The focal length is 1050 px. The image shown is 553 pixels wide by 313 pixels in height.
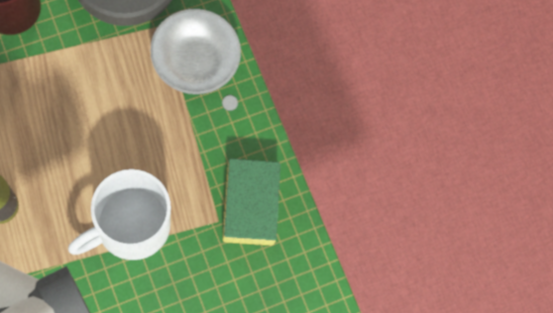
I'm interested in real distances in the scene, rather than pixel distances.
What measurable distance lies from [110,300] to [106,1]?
352 millimetres

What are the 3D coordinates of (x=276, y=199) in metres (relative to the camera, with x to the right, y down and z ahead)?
(0.001, 0.049, 1.204)

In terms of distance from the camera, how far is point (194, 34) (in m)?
1.275

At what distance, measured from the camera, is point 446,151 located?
217.1 cm

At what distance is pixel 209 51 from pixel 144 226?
22.9 centimetres

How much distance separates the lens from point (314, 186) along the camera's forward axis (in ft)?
6.973

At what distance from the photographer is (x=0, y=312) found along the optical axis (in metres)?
0.928

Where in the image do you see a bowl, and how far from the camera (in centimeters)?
(195, 52), 127.1 centimeters

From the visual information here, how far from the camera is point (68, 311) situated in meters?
0.931

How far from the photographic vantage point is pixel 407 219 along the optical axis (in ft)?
6.980

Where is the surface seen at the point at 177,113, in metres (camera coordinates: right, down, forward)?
(-0.118, -0.052, 1.254)

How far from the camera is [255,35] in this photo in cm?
219.3

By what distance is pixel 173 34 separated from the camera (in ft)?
4.154

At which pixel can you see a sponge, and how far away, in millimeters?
[252,201], 1201 millimeters
